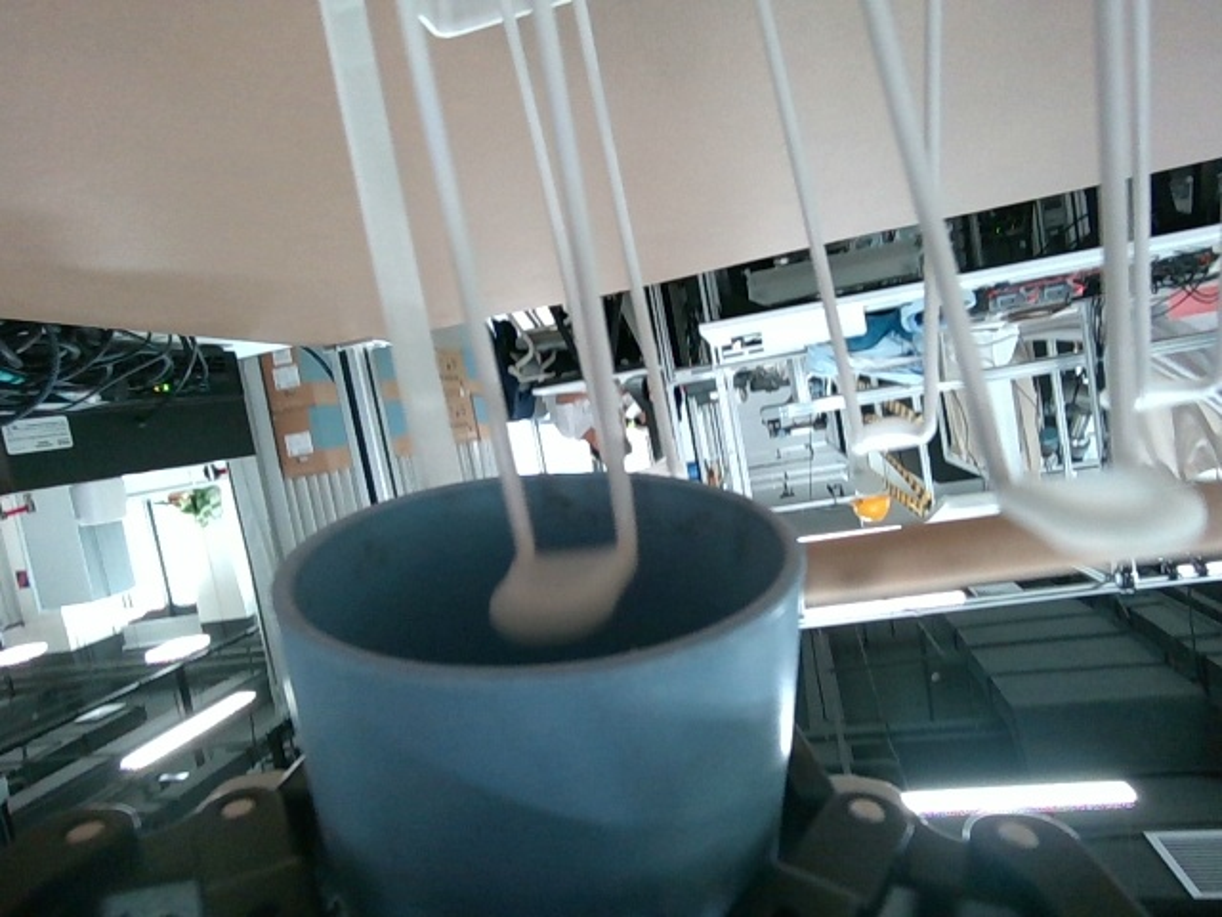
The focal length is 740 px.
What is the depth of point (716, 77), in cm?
31.6
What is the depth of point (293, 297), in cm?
58.8
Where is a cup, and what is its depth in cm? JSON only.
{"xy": [545, 767], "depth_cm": 9.2}
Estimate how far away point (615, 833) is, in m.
0.097
